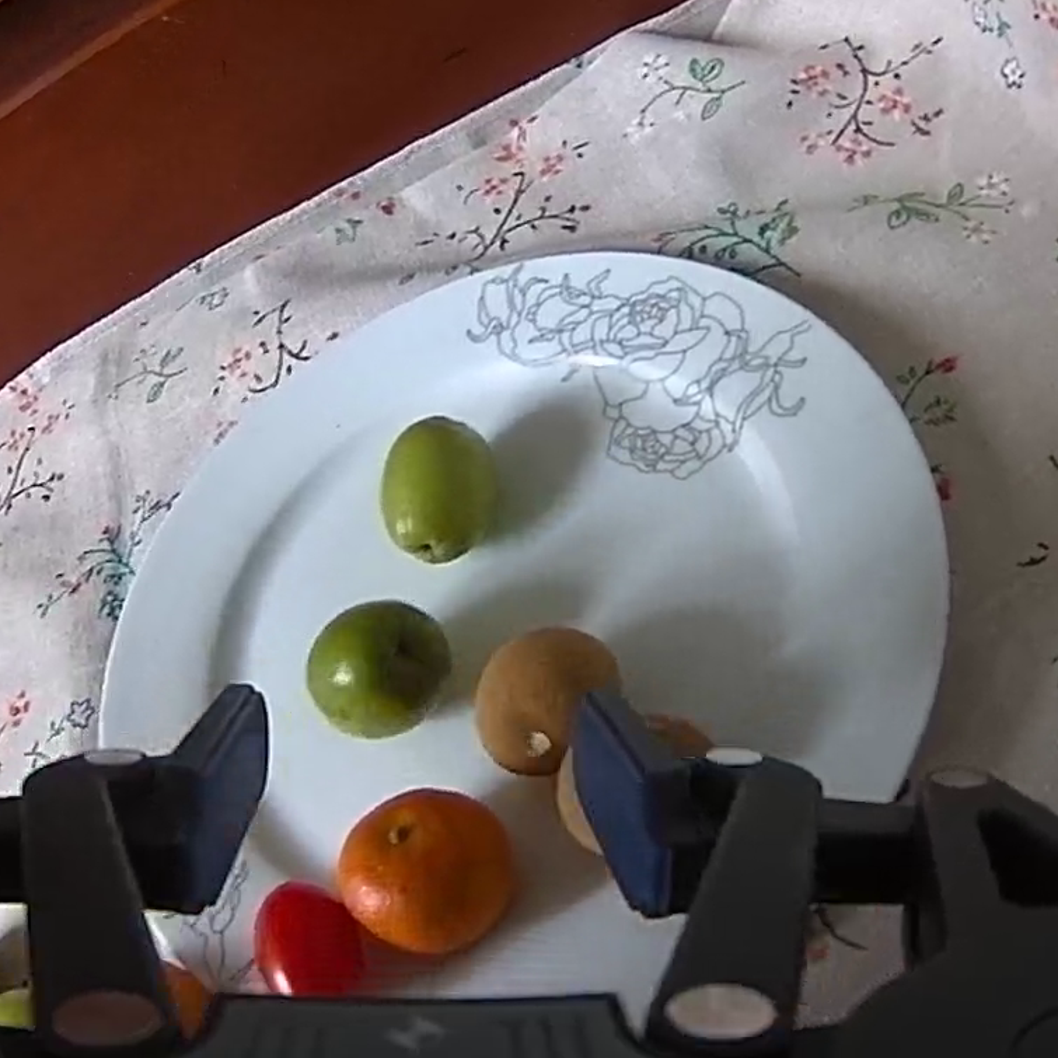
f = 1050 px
Q: How far from the camera would you say the green fruit located at column 383, row 659 is, in m?
A: 0.215 m
Q: How far from the camera would you say the brown fruit located at column 531, row 690 is, in m?
A: 0.193 m
Q: How far from the camera would you say the red cherry tomato located at column 304, row 936 is, in m?
A: 0.181 m
Q: How far from the camera would you say the larger orange located at column 429, row 873 is, in m?
A: 0.177 m
Q: Tell me the distance between the green fruit located at column 383, row 659 and the brown fruit located at column 531, row 690. [m]
A: 0.036 m
